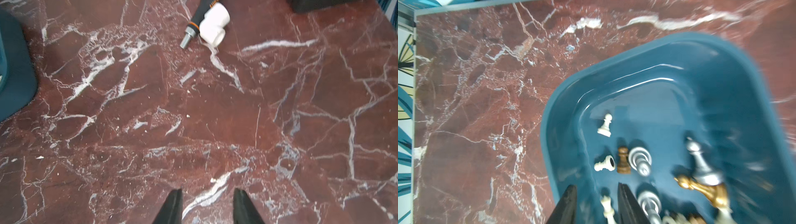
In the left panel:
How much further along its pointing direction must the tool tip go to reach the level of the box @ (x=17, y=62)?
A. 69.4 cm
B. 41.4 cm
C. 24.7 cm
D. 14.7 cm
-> C. 24.7 cm
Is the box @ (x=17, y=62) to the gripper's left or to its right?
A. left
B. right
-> A. left
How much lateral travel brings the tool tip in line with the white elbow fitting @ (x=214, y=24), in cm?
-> Right: 1.2 cm
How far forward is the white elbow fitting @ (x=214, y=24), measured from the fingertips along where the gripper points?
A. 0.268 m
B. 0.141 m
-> A. 0.268 m
